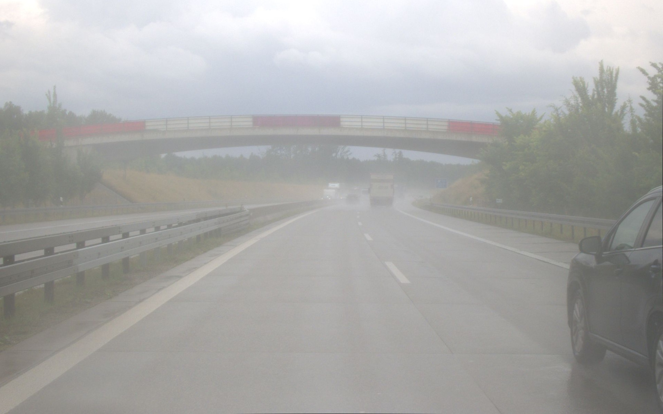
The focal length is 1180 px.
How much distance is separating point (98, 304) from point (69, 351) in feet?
16.3

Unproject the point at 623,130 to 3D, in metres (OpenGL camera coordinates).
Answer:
(12.06, 2.95, -48.55)

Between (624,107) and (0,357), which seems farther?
(624,107)

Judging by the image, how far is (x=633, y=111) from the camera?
50.8m

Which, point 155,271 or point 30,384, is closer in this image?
point 30,384

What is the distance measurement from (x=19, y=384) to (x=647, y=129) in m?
39.8

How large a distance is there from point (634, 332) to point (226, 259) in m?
17.7

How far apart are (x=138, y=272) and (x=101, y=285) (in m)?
2.90

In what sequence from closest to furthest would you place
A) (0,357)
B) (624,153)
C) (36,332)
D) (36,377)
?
(36,377) < (0,357) < (36,332) < (624,153)

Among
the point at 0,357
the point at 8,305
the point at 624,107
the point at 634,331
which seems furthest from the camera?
the point at 624,107

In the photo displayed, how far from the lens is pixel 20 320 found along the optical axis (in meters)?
13.6

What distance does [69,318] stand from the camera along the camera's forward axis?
14395mm

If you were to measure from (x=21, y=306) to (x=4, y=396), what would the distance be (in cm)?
506

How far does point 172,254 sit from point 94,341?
14.5 meters

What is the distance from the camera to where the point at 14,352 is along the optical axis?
36.4 feet

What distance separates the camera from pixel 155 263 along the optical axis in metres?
23.8

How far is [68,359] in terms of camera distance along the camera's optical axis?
34.7ft

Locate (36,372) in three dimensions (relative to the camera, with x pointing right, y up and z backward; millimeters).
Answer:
(-2370, -1360, -9566)

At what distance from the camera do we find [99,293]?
17.6 metres

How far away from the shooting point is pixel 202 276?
21.1 metres

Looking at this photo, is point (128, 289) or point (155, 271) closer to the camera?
point (128, 289)

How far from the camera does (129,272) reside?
20.8 m

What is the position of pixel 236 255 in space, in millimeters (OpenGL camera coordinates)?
(-2170, -1216, -27572)
